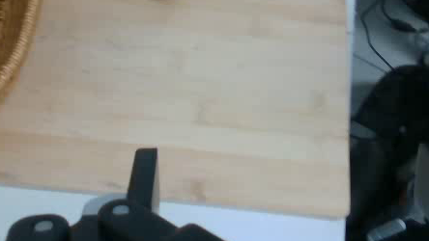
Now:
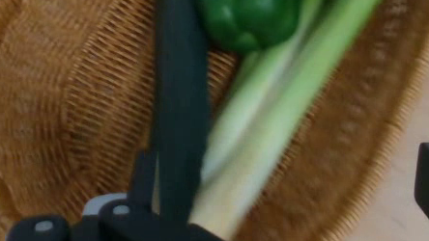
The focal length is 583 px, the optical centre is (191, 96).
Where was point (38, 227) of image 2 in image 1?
on the gripper
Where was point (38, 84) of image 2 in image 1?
out of view
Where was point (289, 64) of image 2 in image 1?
out of view
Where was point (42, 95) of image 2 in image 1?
out of view
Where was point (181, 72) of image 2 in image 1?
out of view
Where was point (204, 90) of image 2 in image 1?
out of view
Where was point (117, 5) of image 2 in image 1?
out of view
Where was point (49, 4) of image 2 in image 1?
out of view
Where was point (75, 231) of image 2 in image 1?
on the gripper
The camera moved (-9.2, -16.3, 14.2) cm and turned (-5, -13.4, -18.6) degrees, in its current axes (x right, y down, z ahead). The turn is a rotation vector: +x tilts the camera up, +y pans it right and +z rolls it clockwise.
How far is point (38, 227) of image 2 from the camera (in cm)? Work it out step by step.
In image 1: it moves with the camera, so can't triangulate
Estimated depth ≈ 12.8 cm
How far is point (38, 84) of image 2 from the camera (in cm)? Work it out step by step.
In image 1: out of view, so can't triangulate
Estimated depth ≈ 41.9 cm
